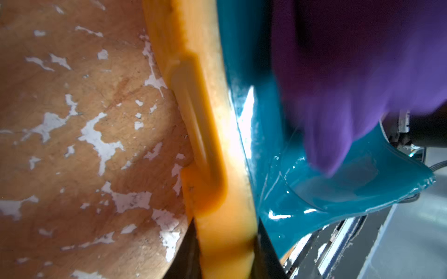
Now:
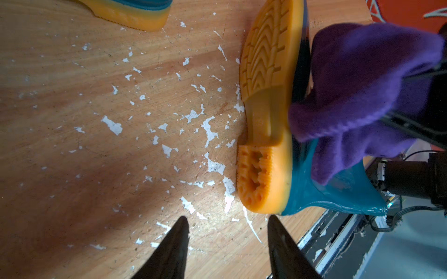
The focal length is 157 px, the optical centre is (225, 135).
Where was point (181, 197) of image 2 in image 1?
[74, 272]
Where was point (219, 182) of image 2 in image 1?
[145, 222]
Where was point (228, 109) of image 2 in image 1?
[133, 90]
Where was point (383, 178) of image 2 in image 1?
[406, 130]
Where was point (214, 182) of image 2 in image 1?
[134, 225]
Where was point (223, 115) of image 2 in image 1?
[125, 106]
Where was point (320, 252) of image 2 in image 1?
[324, 247]
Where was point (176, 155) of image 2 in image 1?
[37, 210]
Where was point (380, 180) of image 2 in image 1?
[402, 132]
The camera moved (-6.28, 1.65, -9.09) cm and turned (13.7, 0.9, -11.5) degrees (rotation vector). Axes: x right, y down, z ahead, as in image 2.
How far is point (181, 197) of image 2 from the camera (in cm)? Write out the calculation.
Match in image 1: (74, 272)
Lens distortion: small, but non-square pixels can throw off triangulation
Depth by eye ≈ 16.5 cm
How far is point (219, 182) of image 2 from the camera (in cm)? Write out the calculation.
Match in image 1: (145, 222)
Lens distortion: small, but non-square pixels can throw off triangulation
Depth by eye ≈ 18.4 cm
